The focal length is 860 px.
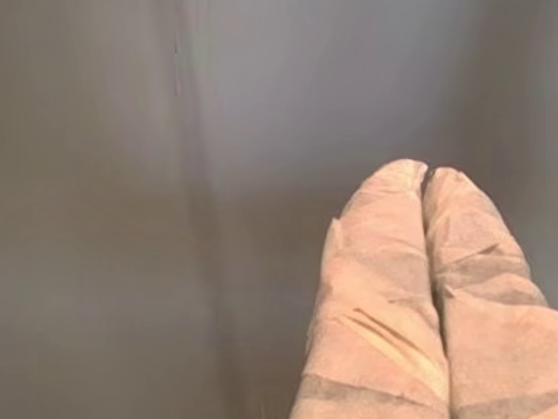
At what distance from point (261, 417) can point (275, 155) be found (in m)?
0.40

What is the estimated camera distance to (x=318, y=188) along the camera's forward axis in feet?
2.61

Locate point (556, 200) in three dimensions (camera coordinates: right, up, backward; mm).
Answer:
(261, 9, -810)

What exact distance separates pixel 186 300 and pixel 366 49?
1.107ft

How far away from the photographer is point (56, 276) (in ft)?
2.84

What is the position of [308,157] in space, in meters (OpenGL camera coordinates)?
(0.025, 0.046, -0.769)

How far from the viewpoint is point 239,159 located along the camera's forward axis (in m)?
0.77

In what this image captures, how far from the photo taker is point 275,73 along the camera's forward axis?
27.91 inches

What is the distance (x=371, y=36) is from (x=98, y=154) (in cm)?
25.4

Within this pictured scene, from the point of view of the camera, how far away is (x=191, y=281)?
2.871 feet

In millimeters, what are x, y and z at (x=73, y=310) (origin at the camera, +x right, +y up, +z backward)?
(-209, -103, -903)

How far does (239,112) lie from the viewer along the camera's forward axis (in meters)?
0.74

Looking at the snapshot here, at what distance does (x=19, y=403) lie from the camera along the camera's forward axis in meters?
1.01

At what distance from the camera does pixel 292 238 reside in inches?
32.93

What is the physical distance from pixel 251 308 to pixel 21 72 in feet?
1.11

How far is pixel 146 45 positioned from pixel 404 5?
7.93 inches

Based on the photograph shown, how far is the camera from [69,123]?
0.74 m

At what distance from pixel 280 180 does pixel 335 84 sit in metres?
0.11
